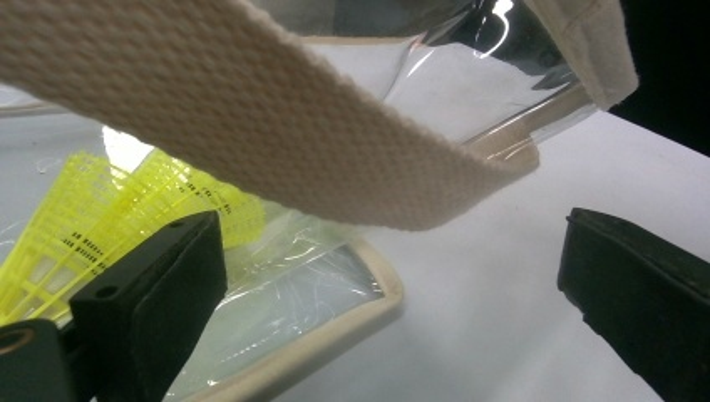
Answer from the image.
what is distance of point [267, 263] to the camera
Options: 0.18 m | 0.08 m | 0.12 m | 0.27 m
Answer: 0.18 m
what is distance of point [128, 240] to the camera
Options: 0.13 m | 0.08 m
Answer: 0.13 m
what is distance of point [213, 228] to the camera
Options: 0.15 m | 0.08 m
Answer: 0.08 m
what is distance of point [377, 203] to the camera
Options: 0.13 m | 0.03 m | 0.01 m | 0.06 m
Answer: 0.06 m
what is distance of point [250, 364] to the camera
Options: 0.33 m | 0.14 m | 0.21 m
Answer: 0.14 m
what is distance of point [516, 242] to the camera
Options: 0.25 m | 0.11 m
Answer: 0.25 m
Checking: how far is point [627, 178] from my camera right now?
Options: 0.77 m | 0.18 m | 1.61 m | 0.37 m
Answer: 0.37 m
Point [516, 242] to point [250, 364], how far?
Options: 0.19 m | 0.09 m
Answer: 0.19 m
